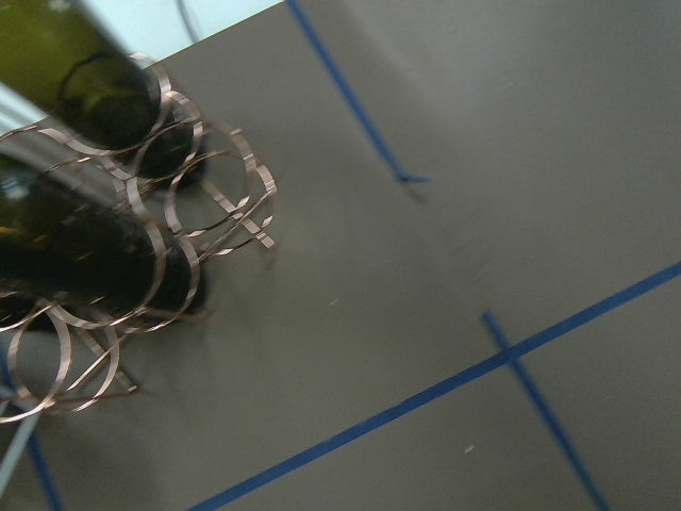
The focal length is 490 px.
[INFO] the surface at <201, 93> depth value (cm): 46.9
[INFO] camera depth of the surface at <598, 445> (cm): 37.4
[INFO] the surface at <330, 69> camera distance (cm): 47.0
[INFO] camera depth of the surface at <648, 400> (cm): 38.1
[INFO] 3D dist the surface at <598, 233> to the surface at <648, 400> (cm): 13.8
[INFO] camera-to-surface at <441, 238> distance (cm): 42.2
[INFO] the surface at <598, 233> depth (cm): 41.8
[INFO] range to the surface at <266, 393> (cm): 39.6
